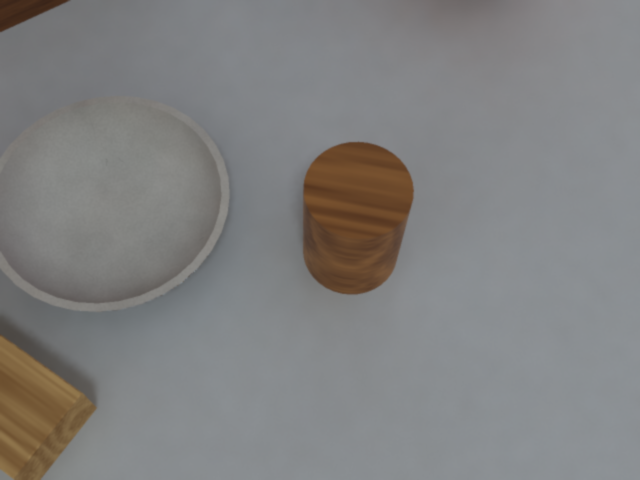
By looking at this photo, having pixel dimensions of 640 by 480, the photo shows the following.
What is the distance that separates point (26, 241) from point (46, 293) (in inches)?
1.26

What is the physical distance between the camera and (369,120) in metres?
0.336

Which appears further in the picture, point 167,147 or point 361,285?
point 167,147

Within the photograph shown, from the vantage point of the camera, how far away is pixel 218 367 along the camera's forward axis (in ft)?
0.949

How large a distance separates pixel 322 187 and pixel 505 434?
0.353 ft

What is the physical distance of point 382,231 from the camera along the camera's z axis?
0.259 meters

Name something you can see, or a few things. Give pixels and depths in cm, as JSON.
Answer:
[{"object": "cylinder", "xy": [355, 216], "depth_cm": 26.1}]

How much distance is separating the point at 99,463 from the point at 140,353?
0.132 feet

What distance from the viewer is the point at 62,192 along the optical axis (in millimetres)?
313

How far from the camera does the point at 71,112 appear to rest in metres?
0.309

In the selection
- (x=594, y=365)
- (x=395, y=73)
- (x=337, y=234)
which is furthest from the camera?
(x=395, y=73)

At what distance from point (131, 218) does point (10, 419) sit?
0.287ft

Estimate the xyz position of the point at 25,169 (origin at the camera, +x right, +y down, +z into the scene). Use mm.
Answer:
(-112, -27, 306)

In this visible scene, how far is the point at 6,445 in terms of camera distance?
255 mm

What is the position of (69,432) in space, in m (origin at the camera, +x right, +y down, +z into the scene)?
(-0.084, 0.065, 0.271)

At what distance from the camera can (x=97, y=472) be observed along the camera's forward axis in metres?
0.273

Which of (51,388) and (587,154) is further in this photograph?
(587,154)

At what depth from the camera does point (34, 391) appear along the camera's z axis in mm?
262
